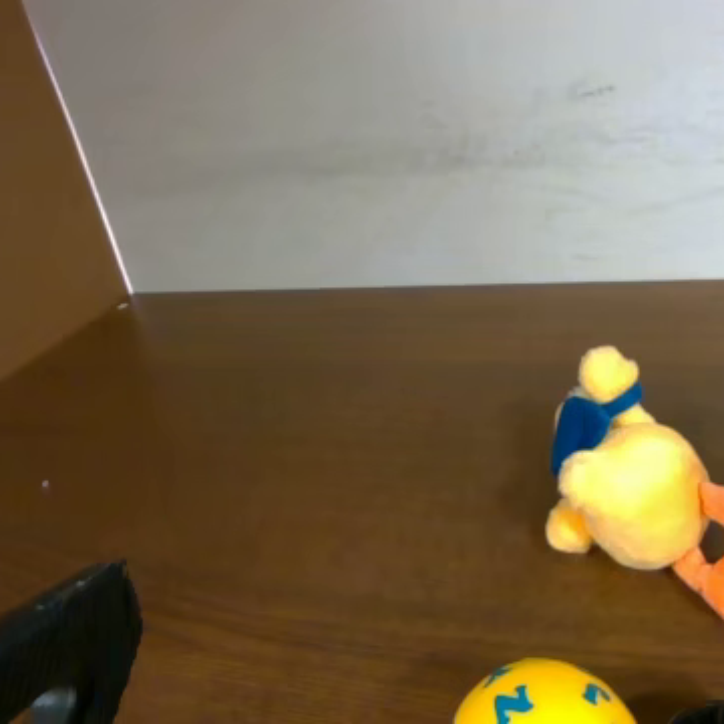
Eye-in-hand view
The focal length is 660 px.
Q1. If I rotate the picture 90 degrees clockwise, is the gripper above or below the plush duck?
A1. Above

Q2. Turning the image 90 degrees clockwise, in which half would the ball land, top or bottom?
A2. Bottom

Q3. In a depth map from this camera where larger values mean farther, would the ball have a smaller value than the plush duck?
A3. Yes

Q4. To make the ball as far from the camera as the plush duck, which way would the ball need to move, toward the camera or away from the camera?
A4. Away from the camera

